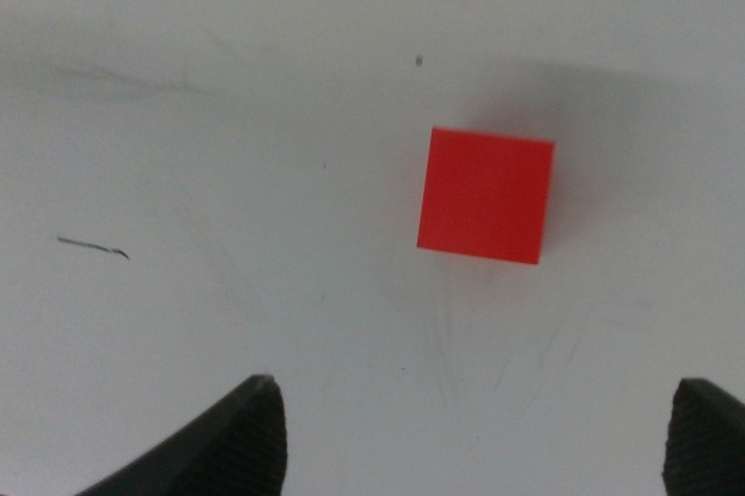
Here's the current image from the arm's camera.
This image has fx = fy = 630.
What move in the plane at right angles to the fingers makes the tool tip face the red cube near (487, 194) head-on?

right by 1.2 cm, then up by 0.8 cm

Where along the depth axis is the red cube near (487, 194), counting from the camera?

24.9 cm

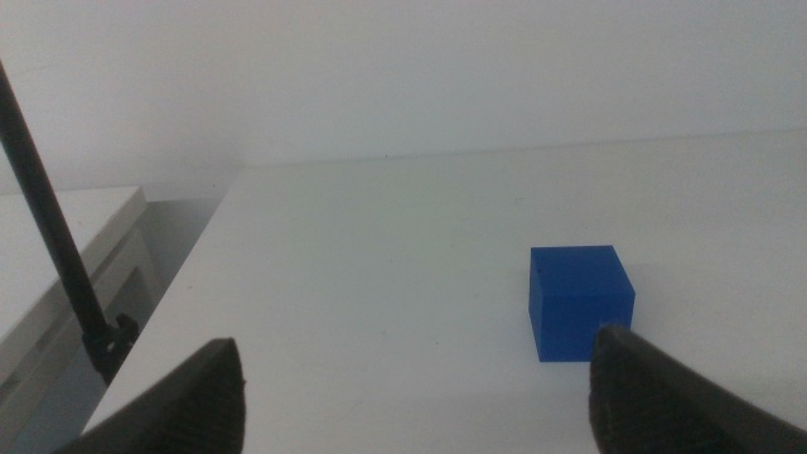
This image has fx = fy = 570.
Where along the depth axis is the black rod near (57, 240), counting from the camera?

42.3 cm

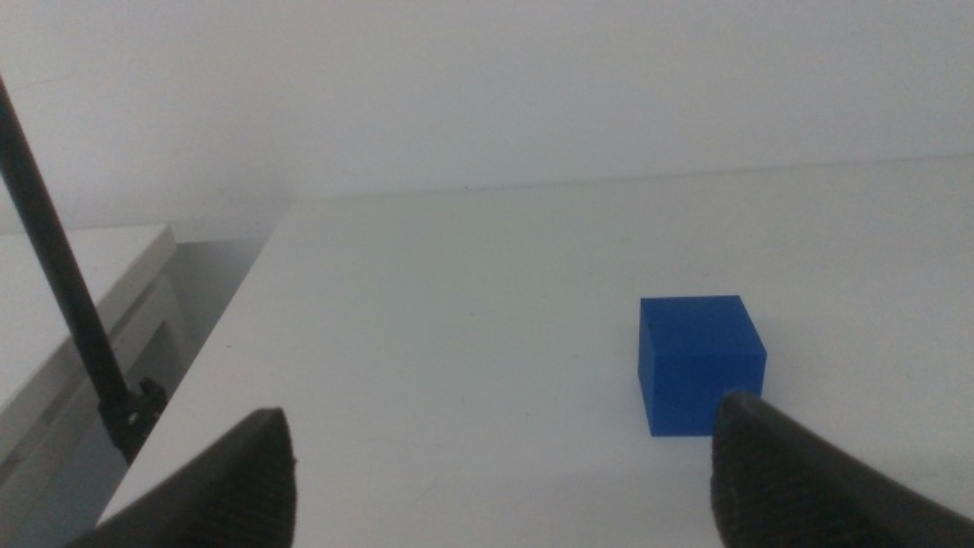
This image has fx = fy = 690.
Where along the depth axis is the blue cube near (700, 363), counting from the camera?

30.9 cm

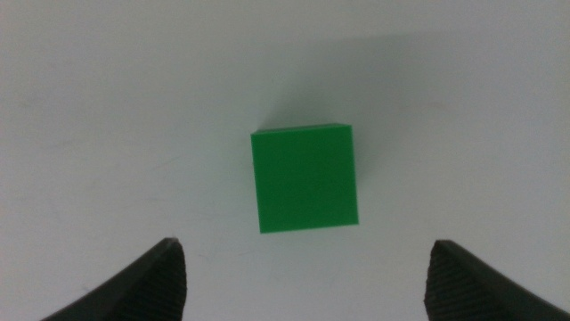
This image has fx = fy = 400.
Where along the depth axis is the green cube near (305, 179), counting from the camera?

19.6 cm

